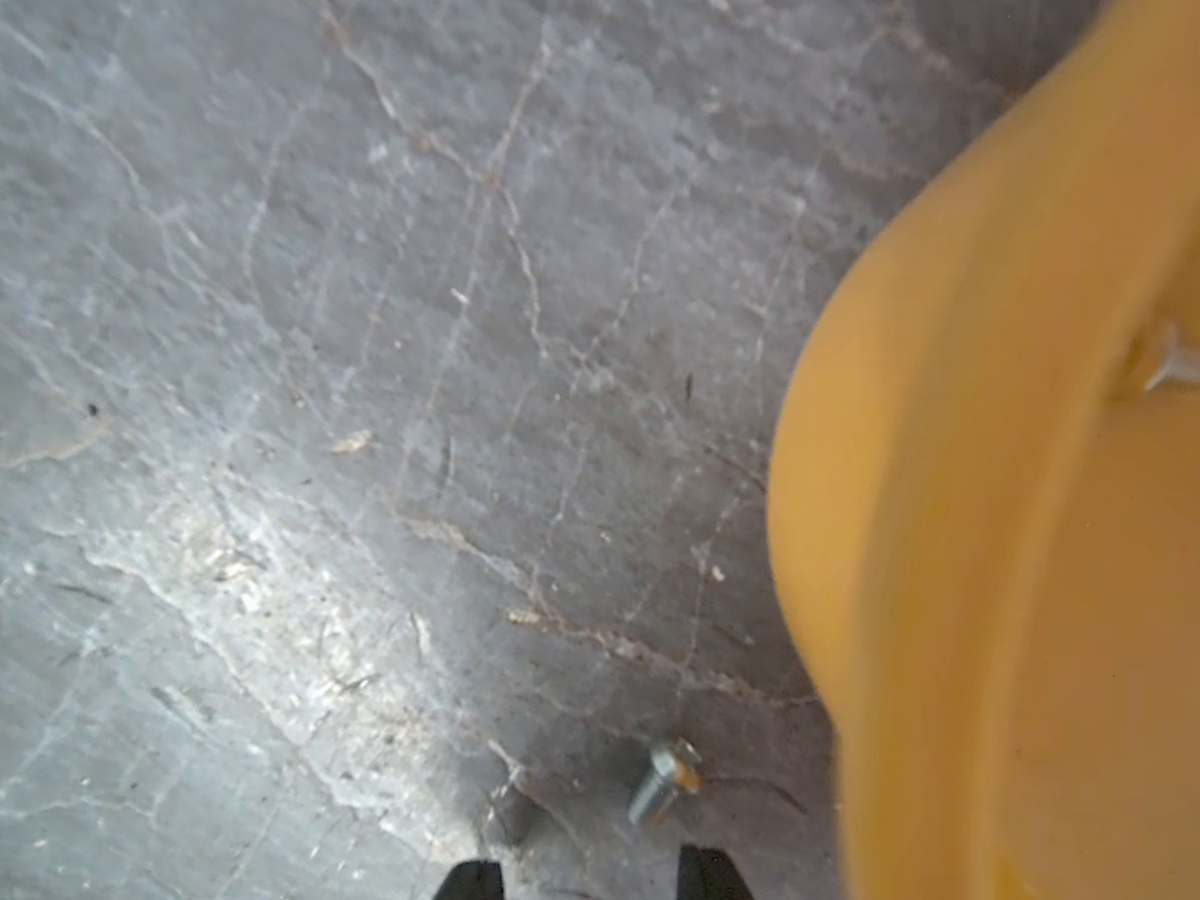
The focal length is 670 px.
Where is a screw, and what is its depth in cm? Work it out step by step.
Pixel: (674, 776)
Opposite edges: (653, 826), (686, 740)
Size in pixels = √((686 - 653)² + (826 - 740)²) = 92 px
Real size ≈ 1.4 cm
Depth = focal length × real size / size in pixels = 670 × 1.4 / 92 = 10.2 cm
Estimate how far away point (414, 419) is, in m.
0.092
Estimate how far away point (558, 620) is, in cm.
9.8
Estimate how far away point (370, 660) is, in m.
0.099
